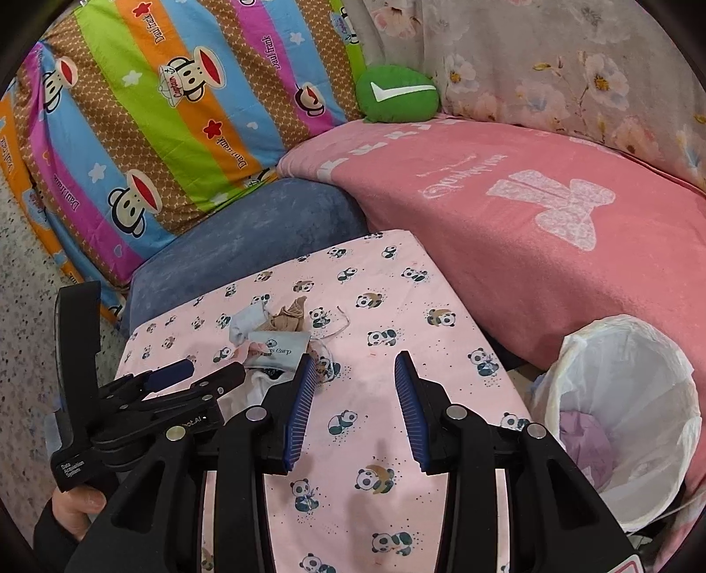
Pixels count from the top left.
* **the point at (336, 224) observed depth:** 72 cm
* **the striped monkey-print quilt at pixel (154, 110) to the point at (235, 187) straight line:** 43 cm
* **the striped monkey-print quilt at pixel (154, 110) observed depth:** 51 cm
* **measured depth of the pink-covered bed at pixel (551, 221):** 31 cm
